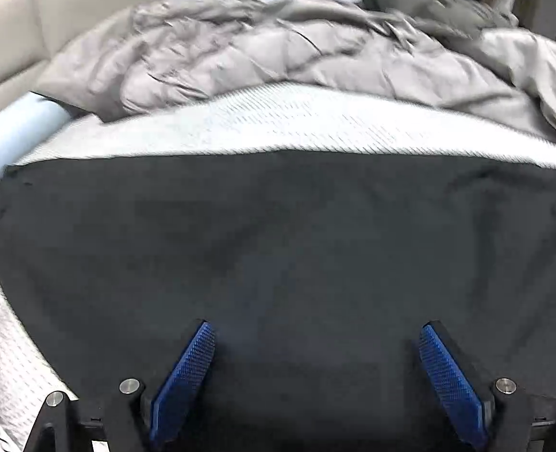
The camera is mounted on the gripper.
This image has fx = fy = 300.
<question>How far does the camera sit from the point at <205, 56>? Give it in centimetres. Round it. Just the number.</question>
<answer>63</answer>
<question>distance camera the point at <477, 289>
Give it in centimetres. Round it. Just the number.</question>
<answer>14</answer>
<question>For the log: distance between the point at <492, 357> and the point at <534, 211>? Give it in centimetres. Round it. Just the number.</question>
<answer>14</answer>
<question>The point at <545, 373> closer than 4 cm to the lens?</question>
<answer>no</answer>
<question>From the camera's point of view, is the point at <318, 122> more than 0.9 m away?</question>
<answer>no</answer>
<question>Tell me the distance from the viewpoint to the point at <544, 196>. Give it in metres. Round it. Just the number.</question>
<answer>0.19</answer>
